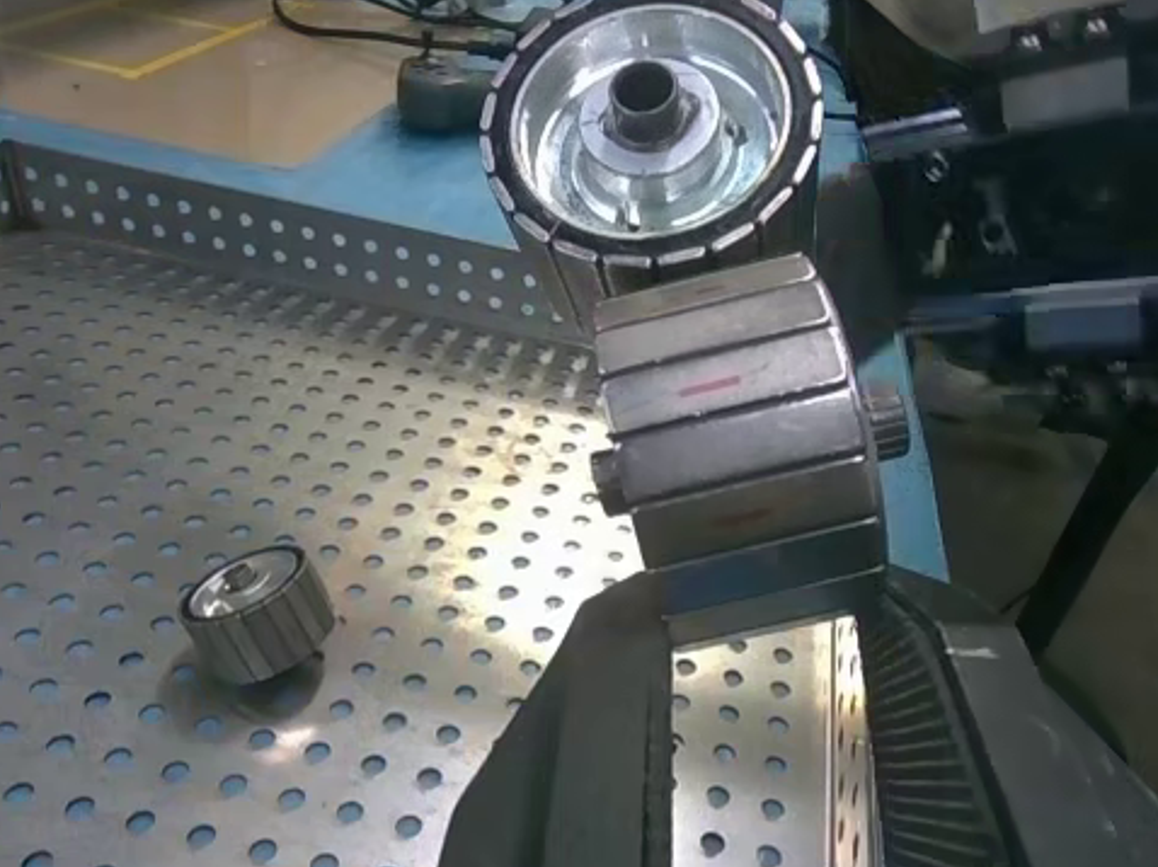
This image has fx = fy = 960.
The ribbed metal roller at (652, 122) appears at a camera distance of 13 cm.
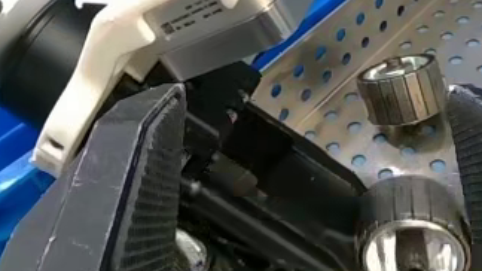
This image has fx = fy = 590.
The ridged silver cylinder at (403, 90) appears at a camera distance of 23 cm.
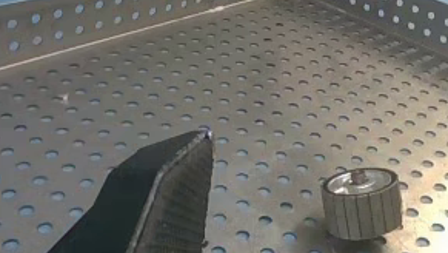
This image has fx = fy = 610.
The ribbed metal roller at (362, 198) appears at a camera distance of 25 cm.
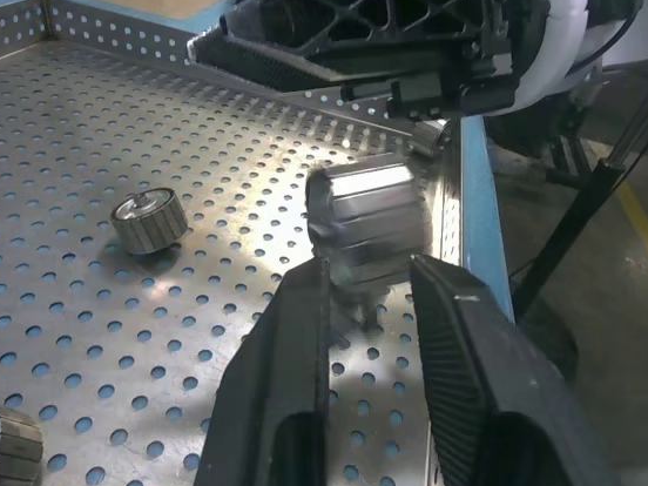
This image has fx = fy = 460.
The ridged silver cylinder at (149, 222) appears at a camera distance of 22 cm.
